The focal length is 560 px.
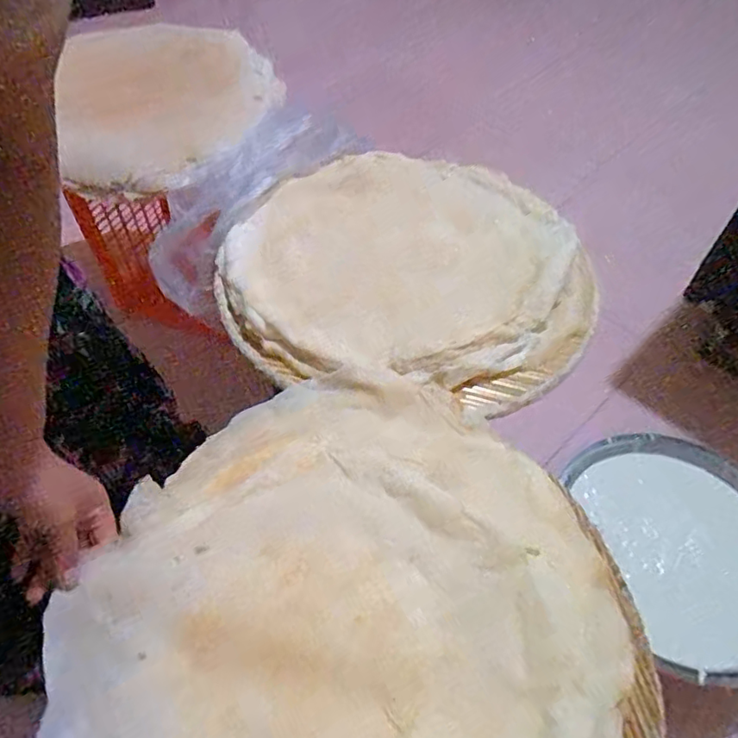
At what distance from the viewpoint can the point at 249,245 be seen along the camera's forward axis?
784 millimetres

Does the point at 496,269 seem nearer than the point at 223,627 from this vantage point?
No

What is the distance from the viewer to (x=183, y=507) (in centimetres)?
52.9

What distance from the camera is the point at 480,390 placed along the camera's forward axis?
0.674 meters

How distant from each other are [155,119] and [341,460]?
671mm

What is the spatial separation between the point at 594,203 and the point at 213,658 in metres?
1.285

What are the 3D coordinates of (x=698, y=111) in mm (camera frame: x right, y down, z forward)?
(612, -477, 1042)

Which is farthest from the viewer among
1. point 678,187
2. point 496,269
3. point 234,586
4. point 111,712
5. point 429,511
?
point 678,187

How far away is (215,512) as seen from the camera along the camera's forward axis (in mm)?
532

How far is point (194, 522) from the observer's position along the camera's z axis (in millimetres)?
521

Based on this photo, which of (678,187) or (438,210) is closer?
(438,210)

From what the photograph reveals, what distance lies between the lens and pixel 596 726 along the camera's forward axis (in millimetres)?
426

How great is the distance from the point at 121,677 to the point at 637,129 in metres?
1.305

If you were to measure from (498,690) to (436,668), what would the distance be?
0.166 feet

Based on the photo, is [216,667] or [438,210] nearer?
[216,667]

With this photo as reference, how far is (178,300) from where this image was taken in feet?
2.888

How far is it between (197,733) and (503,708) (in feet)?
0.783

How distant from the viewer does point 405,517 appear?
554 mm

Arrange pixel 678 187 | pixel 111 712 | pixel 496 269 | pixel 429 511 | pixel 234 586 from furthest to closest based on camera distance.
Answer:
1. pixel 678 187
2. pixel 496 269
3. pixel 429 511
4. pixel 234 586
5. pixel 111 712

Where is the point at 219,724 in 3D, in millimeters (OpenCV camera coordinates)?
(-118, 281, 444)

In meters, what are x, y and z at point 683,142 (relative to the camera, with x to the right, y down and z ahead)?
(0.606, -0.436, 1.083)

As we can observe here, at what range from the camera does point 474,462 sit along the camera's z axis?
59.7cm

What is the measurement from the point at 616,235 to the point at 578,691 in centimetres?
112.3
